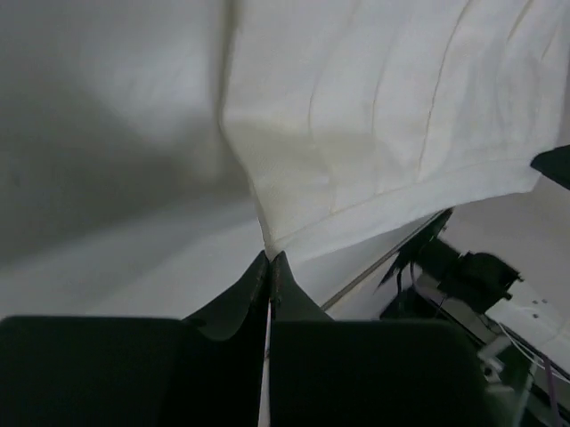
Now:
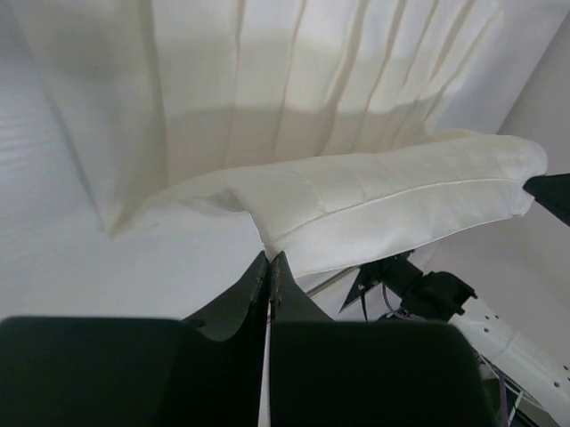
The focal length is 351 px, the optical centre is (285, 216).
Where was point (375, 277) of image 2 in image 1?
[411, 260]
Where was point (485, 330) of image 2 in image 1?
[534, 316]
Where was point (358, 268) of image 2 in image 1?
[396, 252]
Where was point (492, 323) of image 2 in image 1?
[541, 308]
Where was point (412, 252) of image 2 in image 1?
[441, 228]
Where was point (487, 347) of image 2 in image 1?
[535, 334]
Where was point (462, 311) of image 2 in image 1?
[509, 296]
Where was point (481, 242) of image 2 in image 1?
[509, 215]
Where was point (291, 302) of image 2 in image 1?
on the gripper
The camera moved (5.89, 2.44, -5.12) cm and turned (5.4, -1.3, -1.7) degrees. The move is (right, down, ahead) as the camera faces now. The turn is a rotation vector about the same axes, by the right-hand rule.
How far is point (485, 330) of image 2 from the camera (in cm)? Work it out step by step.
In image 1: (534, 316)
Lens distortion: small
Corrected for the turn = (534, 316) rotated by (-5.4, 1.3, 1.7) degrees = (551, 363)
Shift in x = 551 − 485 = 66 px
Pixels from centre = 551 − 285 = 266 px
Depth = (focal length × move right − pixels from centre × move ahead) / shift = (351 × 5.89 − 266 × (-5.12)) / 66 = (2067.39 − (-1361.92)) / 66 = 3429.31 / 66 = 52.0 cm
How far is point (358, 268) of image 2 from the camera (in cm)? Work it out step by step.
In image 1: (396, 252)
Lens distortion: small
Corrected for the turn = (396, 252) rotated by (-5.4, 1.3, 1.7) degrees = (405, 290)
Shift in x = 405 − 358 = 47 px
Pixels from centre = 405 − 285 = 120 px
Depth = (focal length × move right − pixels from centre × move ahead) / shift = (351 × 5.89 − 120 × (-5.12)) / 47 = (2067.39 − (-614.4)) / 47 = 2681.79 / 47 = 57.1 cm
